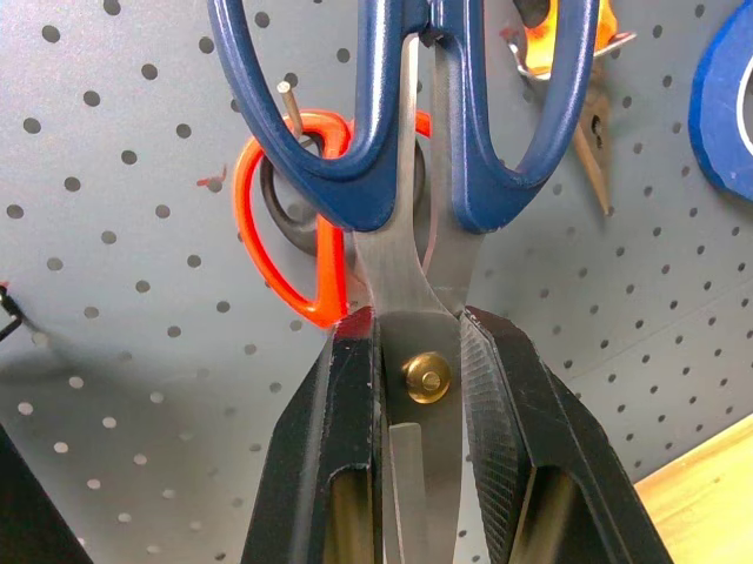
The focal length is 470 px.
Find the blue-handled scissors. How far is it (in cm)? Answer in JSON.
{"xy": [361, 190], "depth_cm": 8.4}
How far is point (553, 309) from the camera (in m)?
0.261
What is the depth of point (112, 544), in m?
0.245
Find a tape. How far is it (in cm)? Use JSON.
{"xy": [720, 138], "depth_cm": 23.8}
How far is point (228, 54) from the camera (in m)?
0.073
